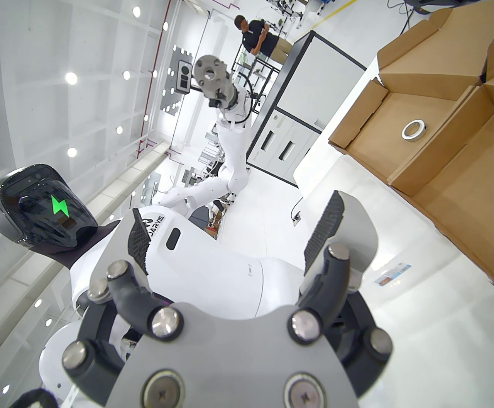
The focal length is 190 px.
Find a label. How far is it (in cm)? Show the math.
Location: (391, 274)
Opposite edges: (377, 283), (406, 264)
Apparent size = sqrt((406 - 377)**2 + (283 - 264)**2) = 35 px
Actual size ~ 6.6 cm
Distance from the camera = focal length * actual size / apparent size = 190 * 6.6 / 35 = 35.8 cm
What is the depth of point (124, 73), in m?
5.031
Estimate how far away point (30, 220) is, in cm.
39.8
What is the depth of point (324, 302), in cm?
6.1
